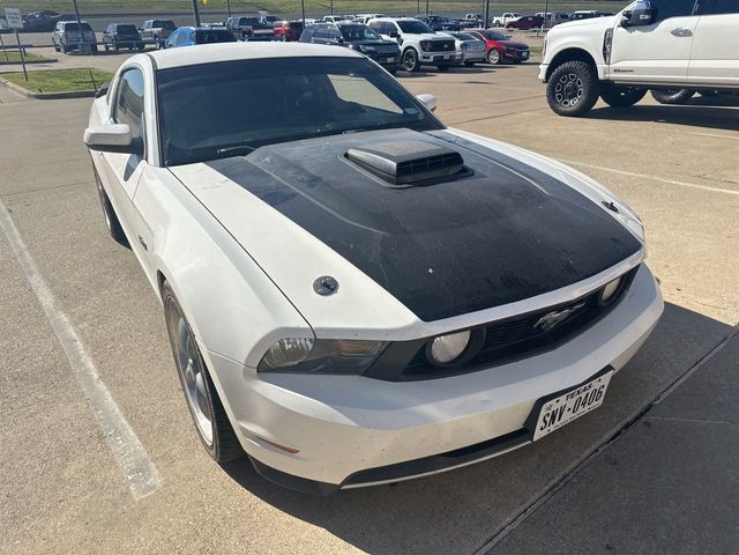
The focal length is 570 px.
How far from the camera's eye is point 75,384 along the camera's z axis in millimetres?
2965

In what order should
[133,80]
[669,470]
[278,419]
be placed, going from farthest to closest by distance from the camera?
[133,80] → [669,470] → [278,419]

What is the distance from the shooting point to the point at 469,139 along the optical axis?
333cm

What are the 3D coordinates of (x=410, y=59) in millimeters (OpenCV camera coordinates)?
(1475, -7832, 20453)

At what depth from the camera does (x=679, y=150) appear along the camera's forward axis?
729 centimetres

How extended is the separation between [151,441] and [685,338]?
280 cm

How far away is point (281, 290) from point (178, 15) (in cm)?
6880

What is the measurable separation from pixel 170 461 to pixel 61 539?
1.56 ft

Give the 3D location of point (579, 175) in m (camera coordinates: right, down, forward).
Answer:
(1.10, -0.53, 2.97)

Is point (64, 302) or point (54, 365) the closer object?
point (54, 365)

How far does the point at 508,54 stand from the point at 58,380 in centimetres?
2291

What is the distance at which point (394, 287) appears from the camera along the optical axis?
1.85 meters

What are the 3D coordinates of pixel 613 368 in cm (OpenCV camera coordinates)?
(91, 34, 211)

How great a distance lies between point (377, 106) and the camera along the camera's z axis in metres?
3.54

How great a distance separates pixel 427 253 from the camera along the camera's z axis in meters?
1.99

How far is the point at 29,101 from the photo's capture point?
14797 mm

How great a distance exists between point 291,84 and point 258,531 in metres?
2.36

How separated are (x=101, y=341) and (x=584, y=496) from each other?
107 inches

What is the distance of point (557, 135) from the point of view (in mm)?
8477

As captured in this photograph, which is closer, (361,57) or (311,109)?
(311,109)

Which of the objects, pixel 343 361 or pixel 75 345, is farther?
pixel 75 345

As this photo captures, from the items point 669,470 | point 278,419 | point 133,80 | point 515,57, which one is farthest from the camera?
point 515,57

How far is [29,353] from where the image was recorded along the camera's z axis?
129 inches
